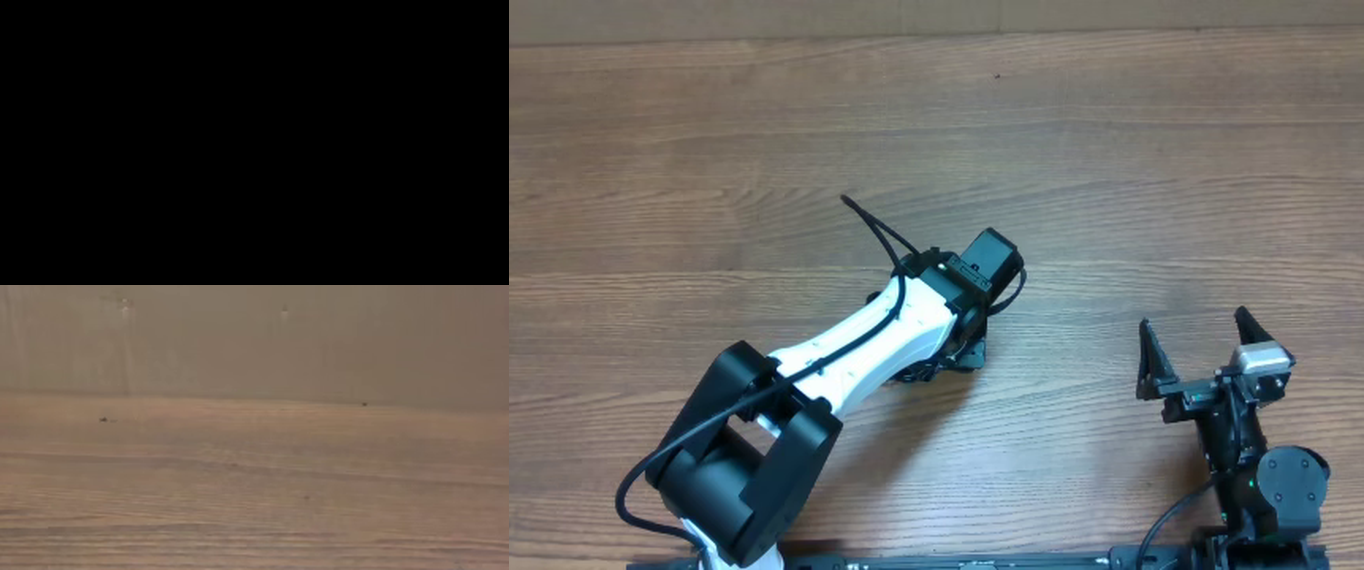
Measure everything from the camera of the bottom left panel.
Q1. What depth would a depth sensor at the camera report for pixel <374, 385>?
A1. ~25 in.

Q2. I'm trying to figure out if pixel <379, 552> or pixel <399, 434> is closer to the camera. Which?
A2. Pixel <379, 552>.

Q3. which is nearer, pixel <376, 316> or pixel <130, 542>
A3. Pixel <130, 542>.

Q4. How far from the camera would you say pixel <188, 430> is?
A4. ~22 in.

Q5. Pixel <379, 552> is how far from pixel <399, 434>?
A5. ~8 in.

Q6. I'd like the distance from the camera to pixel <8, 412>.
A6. ~23 in.

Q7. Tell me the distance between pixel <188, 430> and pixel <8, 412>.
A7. ~9 in.

